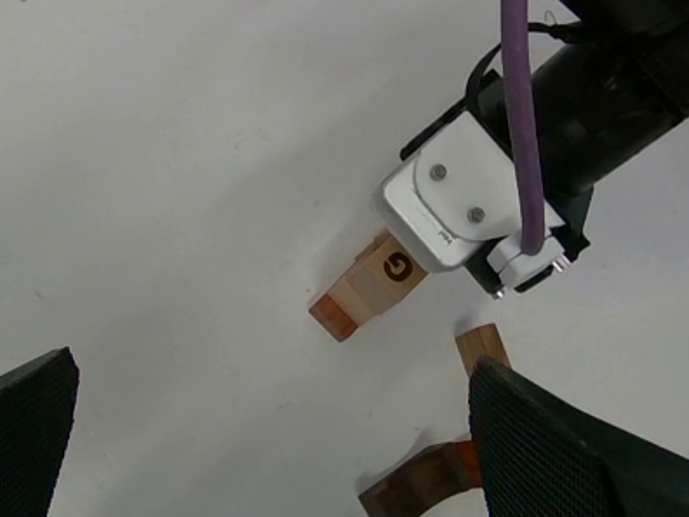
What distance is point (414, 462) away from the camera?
416 mm

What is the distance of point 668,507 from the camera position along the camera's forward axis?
7.2cm

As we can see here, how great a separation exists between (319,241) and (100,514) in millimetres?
216

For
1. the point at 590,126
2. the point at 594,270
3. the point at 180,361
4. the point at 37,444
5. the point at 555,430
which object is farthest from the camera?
the point at 594,270

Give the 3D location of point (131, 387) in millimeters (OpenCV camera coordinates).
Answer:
(-123, 74, 381)

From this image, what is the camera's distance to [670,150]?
61.6 cm

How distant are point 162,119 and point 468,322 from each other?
250mm

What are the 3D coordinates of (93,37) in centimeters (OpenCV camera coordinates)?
(-16.9, -14.8, 45.0)

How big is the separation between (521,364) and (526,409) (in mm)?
385

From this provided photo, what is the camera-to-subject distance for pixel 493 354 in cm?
44.3

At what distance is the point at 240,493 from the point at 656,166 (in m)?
0.45

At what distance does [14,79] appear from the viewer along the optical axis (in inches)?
16.52

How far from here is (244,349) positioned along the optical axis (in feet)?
1.36

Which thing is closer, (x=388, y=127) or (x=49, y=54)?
(x=49, y=54)

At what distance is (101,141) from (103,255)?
77 mm

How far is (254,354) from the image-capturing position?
415 mm

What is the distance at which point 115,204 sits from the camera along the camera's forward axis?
1.363 ft

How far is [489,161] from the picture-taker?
0.24 meters

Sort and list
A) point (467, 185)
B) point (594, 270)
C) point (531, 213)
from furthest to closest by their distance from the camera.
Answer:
point (594, 270) → point (467, 185) → point (531, 213)

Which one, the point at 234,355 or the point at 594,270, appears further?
the point at 594,270

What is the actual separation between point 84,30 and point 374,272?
10.19 inches

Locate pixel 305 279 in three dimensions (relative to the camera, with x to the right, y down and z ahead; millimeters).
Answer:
(-26, 14, 445)

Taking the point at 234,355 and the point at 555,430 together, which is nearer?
the point at 555,430
